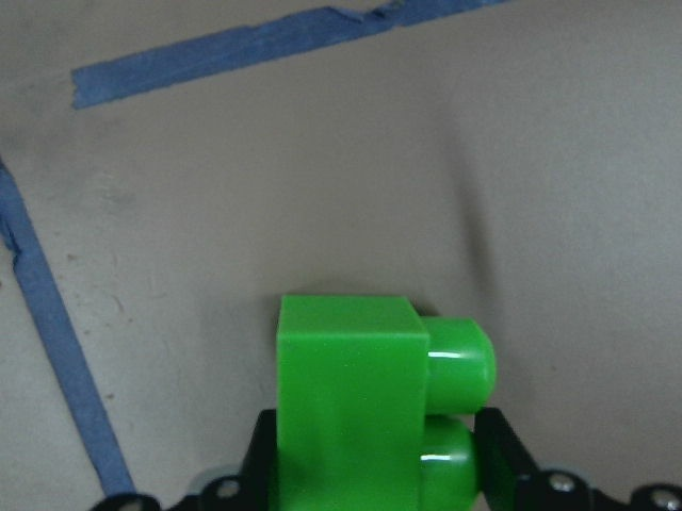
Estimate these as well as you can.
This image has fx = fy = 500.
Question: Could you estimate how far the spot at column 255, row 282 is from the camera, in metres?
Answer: 0.147

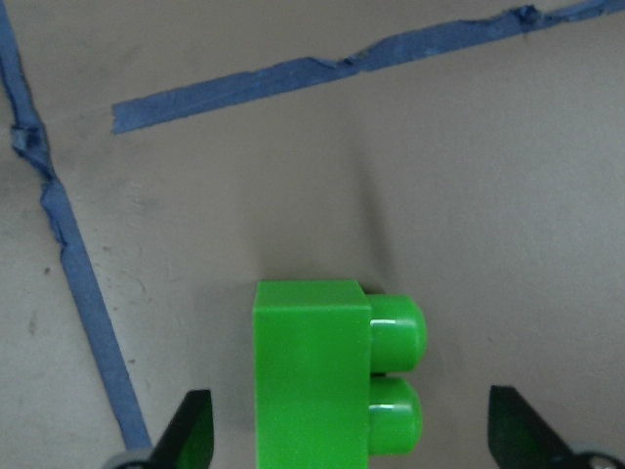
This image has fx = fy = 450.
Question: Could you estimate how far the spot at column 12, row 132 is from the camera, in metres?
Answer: 0.156

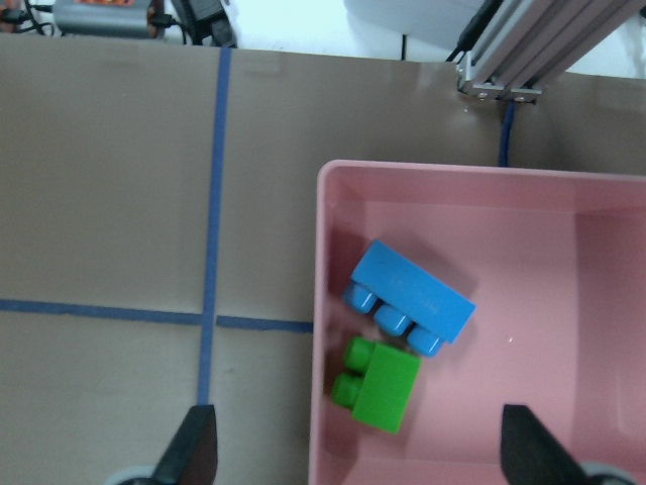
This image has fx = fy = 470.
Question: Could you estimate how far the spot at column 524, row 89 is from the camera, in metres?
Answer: 0.380

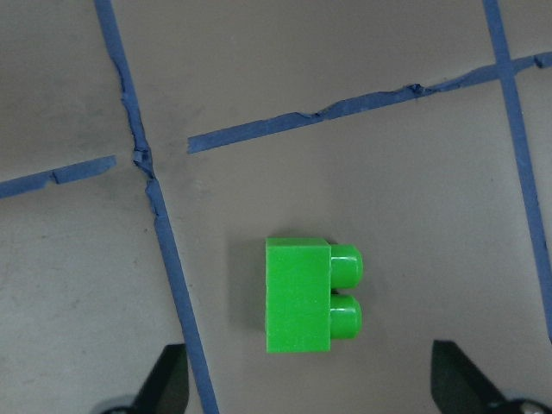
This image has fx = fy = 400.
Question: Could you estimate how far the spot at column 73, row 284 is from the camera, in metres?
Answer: 0.256

